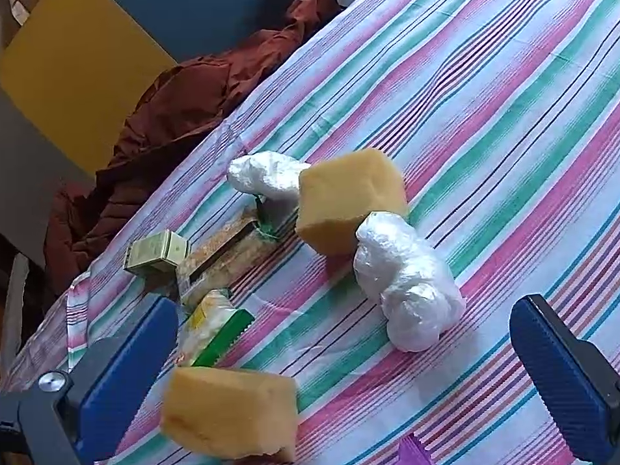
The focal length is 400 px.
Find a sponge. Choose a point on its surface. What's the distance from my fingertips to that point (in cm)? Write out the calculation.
Where the fingertips would meet: pixel (346, 290), depth ≈ 12.9 cm
Sponge: pixel (343, 188), depth ≈ 24.7 cm
Ahead = object depth - fingertip depth = 24.7 - 12.9 = 11.8 cm
Right of the fingertips ≈ -0.1 cm
Down from the fingertips ≈ -3.1 cm
Distance = sqrt(ahead^2 + right^2 + down^2) = sqrt(11.8^2 + (-0.1)^2 + (-3.1)^2) = 12.2 cm
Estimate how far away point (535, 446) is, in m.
0.136
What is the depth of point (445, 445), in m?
0.159
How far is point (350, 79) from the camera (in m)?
0.368
